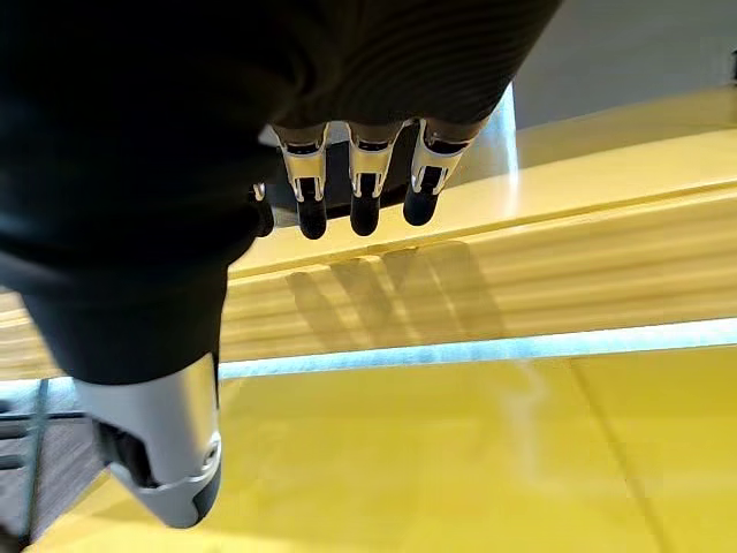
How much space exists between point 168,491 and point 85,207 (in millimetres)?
69

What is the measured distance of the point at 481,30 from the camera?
6.4 cm

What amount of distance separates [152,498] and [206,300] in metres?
0.055

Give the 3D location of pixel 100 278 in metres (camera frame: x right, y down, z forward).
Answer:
(-0.037, -0.002, 0.054)

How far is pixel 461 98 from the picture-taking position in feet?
0.263

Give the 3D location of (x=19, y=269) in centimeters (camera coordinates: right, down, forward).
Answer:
(-4.8, -0.4, 5.2)

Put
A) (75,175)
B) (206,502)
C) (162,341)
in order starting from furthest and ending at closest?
1. (206,502)
2. (162,341)
3. (75,175)

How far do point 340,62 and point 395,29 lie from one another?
11 millimetres

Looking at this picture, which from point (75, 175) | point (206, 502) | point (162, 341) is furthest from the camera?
point (206, 502)

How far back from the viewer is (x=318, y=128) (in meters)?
0.130

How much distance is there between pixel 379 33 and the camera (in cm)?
6.2

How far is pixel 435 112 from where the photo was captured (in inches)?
3.32

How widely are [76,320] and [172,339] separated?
15 mm

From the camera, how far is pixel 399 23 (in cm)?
6.1

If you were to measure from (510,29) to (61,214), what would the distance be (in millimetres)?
78

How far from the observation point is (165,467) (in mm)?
83

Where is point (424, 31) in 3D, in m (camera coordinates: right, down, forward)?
(0.013, -0.045, 0.063)

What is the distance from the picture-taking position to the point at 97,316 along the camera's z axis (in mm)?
59

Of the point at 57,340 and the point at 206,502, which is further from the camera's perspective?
the point at 206,502

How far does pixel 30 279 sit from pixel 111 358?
0.062ft

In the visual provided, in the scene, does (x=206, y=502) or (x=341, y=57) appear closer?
(x=341, y=57)

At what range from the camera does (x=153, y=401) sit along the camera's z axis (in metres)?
0.074
